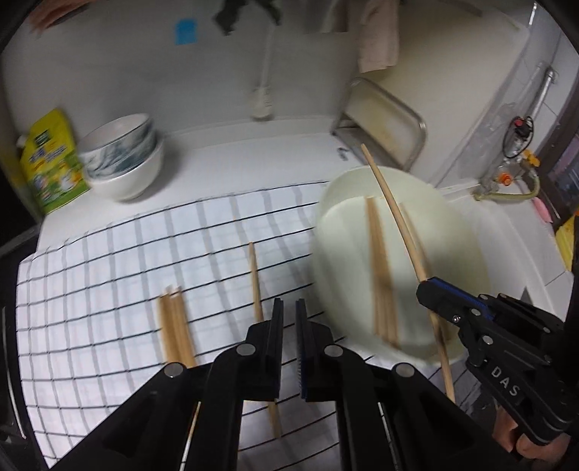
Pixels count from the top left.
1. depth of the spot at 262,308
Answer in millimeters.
256 millimeters
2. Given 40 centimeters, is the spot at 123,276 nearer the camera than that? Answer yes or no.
yes
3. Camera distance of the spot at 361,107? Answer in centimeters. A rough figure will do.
42 centimeters
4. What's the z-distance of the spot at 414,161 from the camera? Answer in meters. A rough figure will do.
0.35 meters
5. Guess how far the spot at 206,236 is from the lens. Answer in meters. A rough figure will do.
0.29 meters
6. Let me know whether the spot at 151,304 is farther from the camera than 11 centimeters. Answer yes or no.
yes
